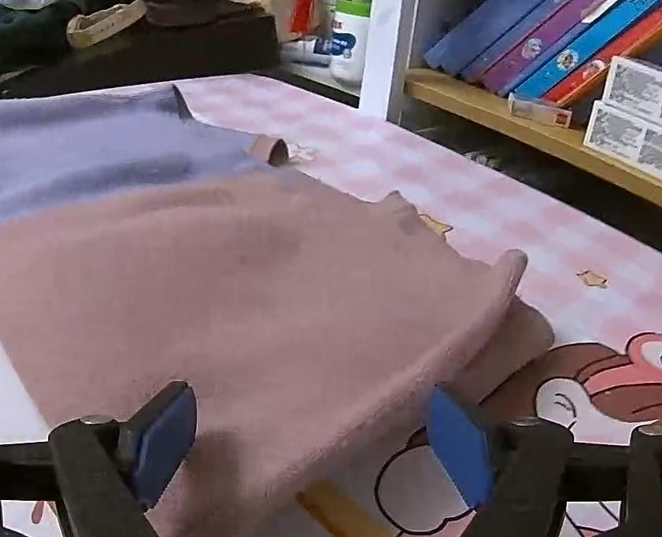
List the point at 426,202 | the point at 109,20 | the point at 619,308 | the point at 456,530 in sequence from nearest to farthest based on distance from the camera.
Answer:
the point at 456,530
the point at 619,308
the point at 426,202
the point at 109,20

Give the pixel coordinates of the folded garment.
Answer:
(202, 250)

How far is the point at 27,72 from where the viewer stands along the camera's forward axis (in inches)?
21.80

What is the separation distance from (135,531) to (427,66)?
2.007 ft

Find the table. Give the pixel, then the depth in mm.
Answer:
(604, 297), 316 mm

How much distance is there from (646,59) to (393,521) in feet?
1.446

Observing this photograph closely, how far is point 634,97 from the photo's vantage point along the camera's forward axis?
0.397 meters

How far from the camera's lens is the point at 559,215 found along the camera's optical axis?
1.353ft

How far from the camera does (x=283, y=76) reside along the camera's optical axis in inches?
29.13

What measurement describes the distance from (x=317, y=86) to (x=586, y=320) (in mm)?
510

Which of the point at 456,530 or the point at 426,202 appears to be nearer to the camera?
the point at 456,530

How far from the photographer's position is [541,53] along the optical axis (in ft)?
1.640

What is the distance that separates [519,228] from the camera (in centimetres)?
38.2

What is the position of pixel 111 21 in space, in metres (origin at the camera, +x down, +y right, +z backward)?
(-0.279, -0.247, -0.591)

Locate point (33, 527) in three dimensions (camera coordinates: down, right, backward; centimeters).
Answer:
(7.9, -8.9, -14.9)

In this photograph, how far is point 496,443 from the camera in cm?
9.5

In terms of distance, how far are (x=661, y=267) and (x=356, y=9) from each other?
0.445 meters

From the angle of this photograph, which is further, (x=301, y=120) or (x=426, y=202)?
(x=301, y=120)

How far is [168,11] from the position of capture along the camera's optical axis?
615 millimetres
